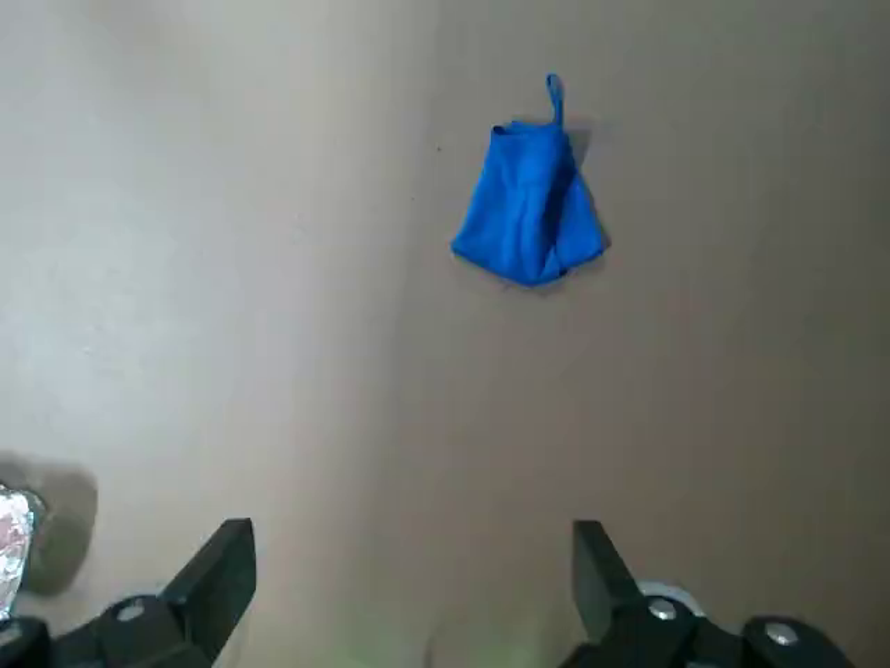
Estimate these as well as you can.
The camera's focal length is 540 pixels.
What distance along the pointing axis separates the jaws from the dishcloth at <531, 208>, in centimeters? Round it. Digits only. 40
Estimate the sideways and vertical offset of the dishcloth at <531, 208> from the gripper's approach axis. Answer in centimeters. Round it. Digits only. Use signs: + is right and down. [9, -14]
